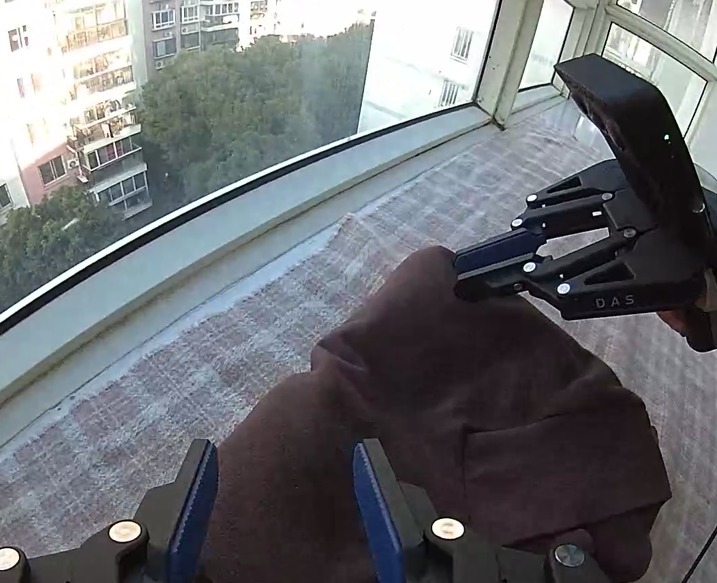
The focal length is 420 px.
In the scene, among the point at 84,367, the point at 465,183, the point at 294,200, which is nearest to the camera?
the point at 84,367

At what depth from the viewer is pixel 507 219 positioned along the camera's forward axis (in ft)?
1.348

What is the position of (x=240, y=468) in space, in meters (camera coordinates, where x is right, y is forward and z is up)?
(-0.046, 0.150, -0.071)

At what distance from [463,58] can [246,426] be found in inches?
22.08

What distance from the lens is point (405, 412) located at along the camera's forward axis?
0.633 ft

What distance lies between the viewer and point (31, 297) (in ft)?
0.691

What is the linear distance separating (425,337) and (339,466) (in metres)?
0.083

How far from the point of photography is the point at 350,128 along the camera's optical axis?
1.362 feet

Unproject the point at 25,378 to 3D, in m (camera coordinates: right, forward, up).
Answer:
(-0.198, 0.186, -0.048)

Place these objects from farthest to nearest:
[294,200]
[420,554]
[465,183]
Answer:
[465,183] → [294,200] → [420,554]

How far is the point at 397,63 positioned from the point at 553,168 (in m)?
0.293

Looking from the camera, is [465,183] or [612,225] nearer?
[612,225]

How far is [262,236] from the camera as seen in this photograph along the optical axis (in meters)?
0.313

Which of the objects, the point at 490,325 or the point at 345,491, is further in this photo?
the point at 490,325

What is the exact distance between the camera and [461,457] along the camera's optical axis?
0.601 ft

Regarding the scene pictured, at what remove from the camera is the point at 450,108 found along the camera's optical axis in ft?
1.831

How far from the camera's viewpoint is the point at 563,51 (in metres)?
0.956

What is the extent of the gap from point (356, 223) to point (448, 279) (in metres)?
0.137

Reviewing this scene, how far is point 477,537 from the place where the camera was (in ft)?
0.227

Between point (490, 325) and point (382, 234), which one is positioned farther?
point (382, 234)

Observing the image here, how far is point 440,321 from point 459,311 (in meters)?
0.014

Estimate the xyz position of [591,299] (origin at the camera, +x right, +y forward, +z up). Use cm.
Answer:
(10.6, 16.6, -0.1)

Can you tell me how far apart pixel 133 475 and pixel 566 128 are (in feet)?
3.030
